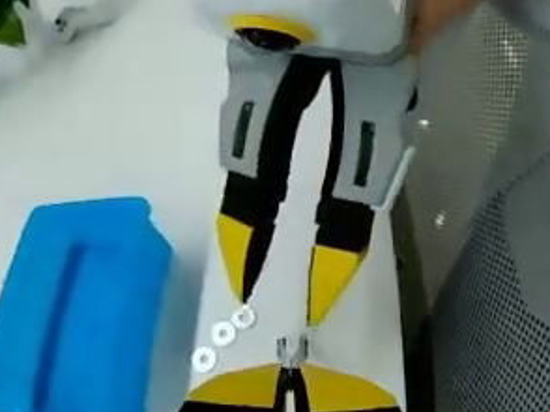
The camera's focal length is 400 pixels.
Compare pixel (159,2) with pixel (12,139): which one is closer to the camera? -> Pixel (12,139).
How far off is pixel (489,203) from whoever took this picture? -> 9.3 inches.
Report the depth value at pixel (173,272). -> 11.1 inches.
